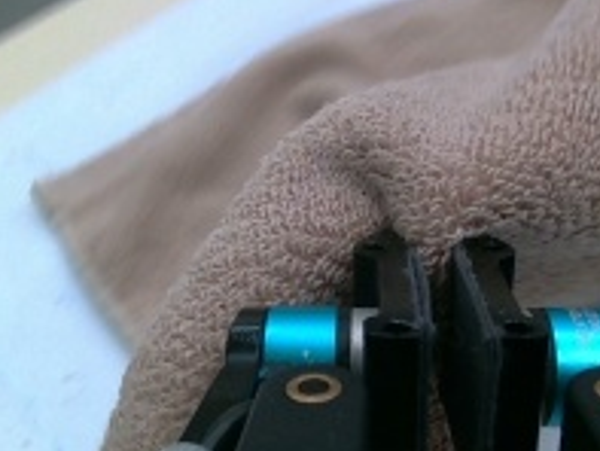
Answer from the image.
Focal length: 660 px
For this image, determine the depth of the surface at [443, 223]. 4.9 inches
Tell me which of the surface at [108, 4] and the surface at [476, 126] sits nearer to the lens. the surface at [476, 126]
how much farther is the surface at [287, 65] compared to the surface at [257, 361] 9.3 inches
